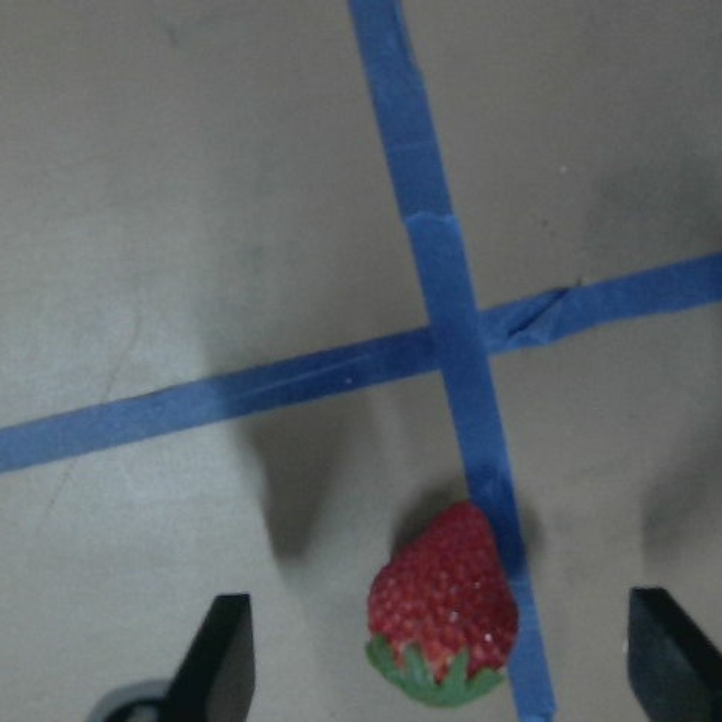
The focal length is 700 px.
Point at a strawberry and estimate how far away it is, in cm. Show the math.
Location: (444, 617)
Edge pixels: (371, 631), (507, 587)
Apparent span = √((507 - 371)² + (631 - 587)²) = 143 px
Real span ≈ 2.9 cm
Depth = focal length · real span / apparent span = 700 · 2.9 / 143 = 14.2 cm
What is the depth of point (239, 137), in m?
0.130
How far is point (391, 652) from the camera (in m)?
0.138
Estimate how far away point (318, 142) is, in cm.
13.1
